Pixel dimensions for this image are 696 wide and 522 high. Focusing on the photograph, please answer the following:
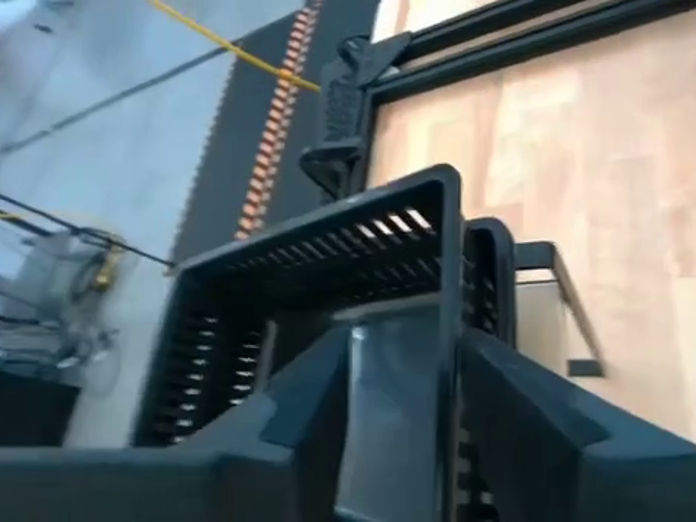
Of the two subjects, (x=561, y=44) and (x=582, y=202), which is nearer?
(x=582, y=202)

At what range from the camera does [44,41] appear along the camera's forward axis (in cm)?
461.2

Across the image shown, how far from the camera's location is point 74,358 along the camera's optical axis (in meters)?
2.193

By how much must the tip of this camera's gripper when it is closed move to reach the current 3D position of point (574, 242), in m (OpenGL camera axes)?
(0.156, 0.034, -0.237)

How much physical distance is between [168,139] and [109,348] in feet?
3.645

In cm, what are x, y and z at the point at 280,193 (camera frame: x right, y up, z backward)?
(-25.2, 25.2, -178.0)

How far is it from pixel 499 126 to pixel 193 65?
8.955ft

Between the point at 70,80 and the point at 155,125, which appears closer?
the point at 155,125

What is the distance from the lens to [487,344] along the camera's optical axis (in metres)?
0.092

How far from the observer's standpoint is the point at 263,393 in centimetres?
7.2

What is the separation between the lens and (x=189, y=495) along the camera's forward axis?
0.119 feet

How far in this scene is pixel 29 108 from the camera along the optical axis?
4.105 m

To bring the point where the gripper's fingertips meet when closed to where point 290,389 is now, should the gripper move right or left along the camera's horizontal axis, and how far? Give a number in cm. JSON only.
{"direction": "left", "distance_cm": 2.4}

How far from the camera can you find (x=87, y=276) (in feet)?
7.782

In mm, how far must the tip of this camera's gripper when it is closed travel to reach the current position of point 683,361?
259

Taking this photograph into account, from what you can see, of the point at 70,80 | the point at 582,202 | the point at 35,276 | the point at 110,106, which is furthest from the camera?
the point at 70,80

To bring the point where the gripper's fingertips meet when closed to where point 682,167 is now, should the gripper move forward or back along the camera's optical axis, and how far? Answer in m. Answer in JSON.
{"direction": "forward", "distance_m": 0.215}

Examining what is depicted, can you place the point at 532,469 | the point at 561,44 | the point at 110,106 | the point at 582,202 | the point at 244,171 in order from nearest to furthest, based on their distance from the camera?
1. the point at 532,469
2. the point at 582,202
3. the point at 561,44
4. the point at 244,171
5. the point at 110,106

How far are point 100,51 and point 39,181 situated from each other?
1.217 metres

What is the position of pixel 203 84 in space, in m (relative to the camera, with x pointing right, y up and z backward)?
(-0.773, 0.946, -2.555)

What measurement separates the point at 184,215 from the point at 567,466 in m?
2.200

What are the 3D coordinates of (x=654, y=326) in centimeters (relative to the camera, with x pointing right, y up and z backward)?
(19.9, -4.3, -29.4)

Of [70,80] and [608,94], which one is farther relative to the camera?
[70,80]

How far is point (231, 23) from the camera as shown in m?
2.504

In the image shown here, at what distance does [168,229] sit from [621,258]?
209.8cm

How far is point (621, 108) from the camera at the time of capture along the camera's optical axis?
36.9cm

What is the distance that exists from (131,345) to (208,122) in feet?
3.691
